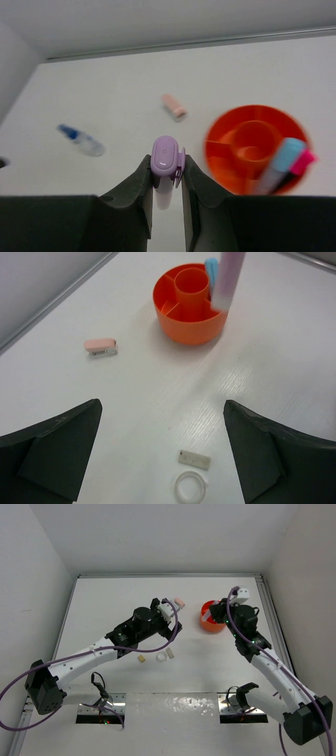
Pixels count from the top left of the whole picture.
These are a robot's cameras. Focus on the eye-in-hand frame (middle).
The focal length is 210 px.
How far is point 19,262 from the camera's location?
47.6cm

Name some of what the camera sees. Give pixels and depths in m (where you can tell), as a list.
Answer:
- beige block (194, 459): 0.350 m
- light blue tube (211, 270): 0.355 m
- orange tub (183, 330): 0.373 m
- clear tape ring (190, 487)

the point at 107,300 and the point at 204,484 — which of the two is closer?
the point at 204,484

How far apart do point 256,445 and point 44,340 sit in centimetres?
54.1

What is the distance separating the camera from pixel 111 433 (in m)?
0.389

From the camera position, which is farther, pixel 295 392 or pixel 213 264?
pixel 295 392

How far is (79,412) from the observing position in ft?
0.383

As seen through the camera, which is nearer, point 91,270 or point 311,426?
point 311,426

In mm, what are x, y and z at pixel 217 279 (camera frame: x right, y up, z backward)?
(50, 105, -211)

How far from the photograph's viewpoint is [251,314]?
17.96 inches

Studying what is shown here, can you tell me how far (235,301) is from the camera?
0.474 metres

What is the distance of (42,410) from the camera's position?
0.423 meters

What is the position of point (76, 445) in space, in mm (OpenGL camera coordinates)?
(-51, -35, -112)

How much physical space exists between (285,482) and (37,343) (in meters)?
0.567

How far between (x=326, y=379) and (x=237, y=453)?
369 mm

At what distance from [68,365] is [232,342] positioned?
366 mm

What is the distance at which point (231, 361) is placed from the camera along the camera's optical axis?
1.374 feet

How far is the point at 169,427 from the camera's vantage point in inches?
15.03
